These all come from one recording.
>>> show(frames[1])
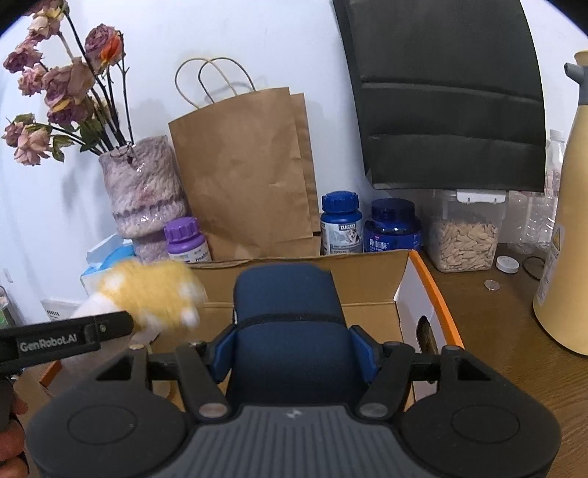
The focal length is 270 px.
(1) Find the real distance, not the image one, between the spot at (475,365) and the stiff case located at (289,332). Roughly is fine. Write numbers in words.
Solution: eight centimetres
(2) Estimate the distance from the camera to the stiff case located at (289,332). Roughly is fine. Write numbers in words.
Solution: twelve centimetres
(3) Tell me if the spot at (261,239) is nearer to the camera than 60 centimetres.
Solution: yes
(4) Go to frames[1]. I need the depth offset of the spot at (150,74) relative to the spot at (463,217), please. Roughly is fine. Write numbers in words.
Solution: five centimetres
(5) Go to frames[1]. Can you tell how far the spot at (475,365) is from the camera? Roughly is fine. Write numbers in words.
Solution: seven centimetres
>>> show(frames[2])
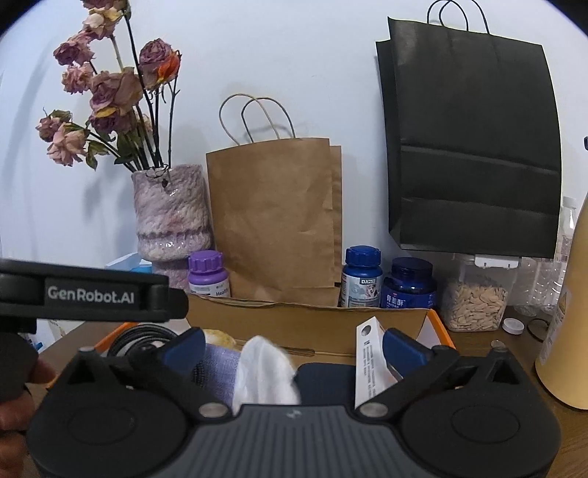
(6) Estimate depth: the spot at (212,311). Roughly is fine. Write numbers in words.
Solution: thirty-three centimetres
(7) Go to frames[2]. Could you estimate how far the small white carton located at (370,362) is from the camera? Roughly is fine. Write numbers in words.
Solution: seventeen centimetres
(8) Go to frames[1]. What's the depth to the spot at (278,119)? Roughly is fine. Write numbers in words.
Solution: thirty-two centimetres
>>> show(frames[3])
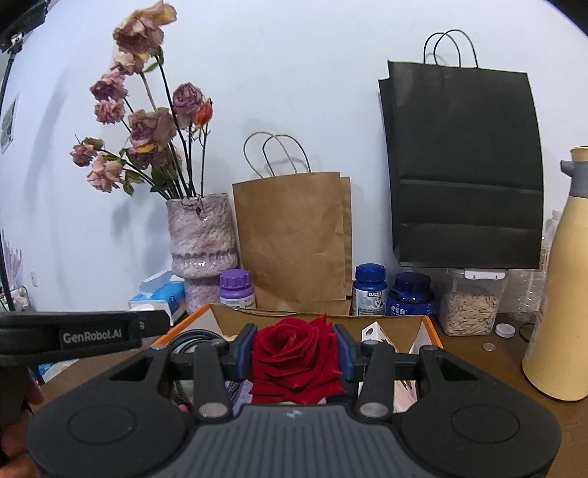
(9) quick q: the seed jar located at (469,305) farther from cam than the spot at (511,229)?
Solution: yes
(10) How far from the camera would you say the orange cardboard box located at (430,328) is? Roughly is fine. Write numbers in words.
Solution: thirty centimetres
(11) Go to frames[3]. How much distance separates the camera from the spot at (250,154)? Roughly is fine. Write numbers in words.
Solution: fifty-one centimetres
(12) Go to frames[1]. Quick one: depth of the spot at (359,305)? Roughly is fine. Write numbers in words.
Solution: thirty-one centimetres
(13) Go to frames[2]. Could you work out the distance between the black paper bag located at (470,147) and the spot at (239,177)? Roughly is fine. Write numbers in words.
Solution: thirty-two centimetres
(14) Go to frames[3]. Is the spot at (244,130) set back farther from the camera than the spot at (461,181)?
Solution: yes
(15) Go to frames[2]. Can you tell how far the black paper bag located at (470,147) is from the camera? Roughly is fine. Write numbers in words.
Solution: twenty-six centimetres
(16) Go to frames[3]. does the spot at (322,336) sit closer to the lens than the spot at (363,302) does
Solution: yes
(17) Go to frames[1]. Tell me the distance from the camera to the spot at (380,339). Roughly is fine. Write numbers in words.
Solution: twenty-six centimetres
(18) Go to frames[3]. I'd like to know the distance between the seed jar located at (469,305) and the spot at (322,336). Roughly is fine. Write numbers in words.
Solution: thirty-seven centimetres
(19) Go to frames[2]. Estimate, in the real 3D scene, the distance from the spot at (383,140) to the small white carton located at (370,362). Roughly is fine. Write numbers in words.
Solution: thirty-four centimetres
